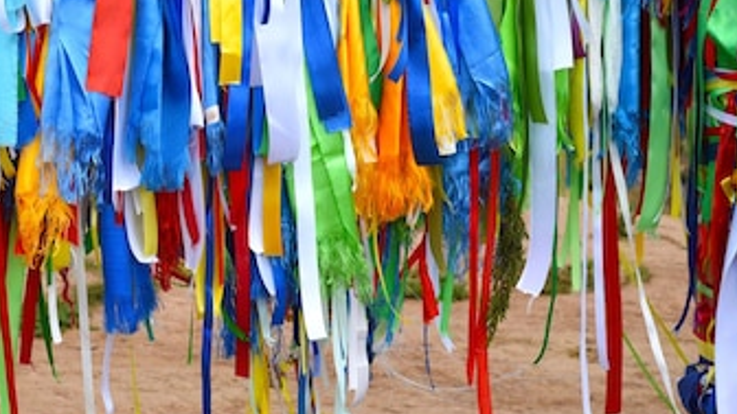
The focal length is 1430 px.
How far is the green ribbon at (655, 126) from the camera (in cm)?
222.9
